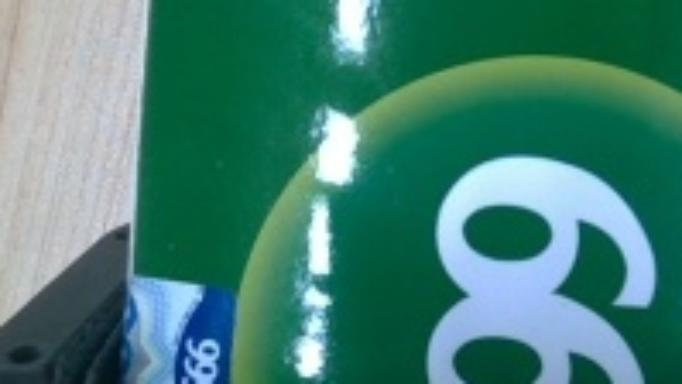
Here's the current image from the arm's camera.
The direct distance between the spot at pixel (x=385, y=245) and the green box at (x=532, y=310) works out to 0.015 m.
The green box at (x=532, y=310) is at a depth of 0.068 m.
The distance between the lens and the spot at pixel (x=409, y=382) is 0.069 m.
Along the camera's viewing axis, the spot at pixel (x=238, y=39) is 0.072 m out.
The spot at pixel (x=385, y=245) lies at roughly 0.069 m from the camera.
